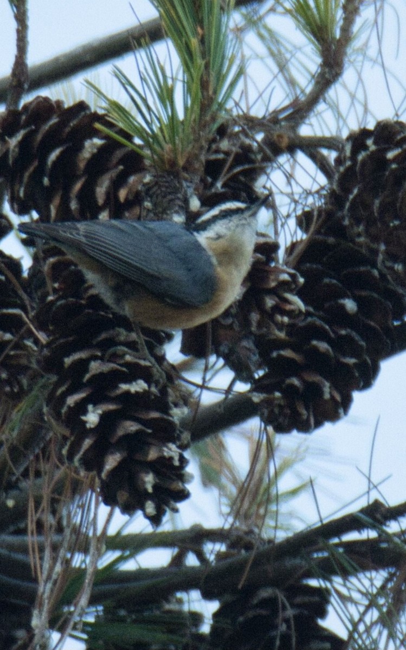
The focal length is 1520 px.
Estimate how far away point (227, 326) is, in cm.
65.9
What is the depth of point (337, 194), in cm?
65.3
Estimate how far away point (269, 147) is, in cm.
66.7
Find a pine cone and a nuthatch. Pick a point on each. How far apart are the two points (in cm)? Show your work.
Pine cone: pixel (113, 397), depth ≈ 60.1 cm
Nuthatch: pixel (163, 262), depth ≈ 71.1 cm
Difference in the image plane ≈ 6.0 cm
Depth difference = 71.1 − 60.1 = 11.0 cm
Distance = √(difference in the image plane² + depth difference²) = √(6.0² + 11.0²) = 12.5 cm
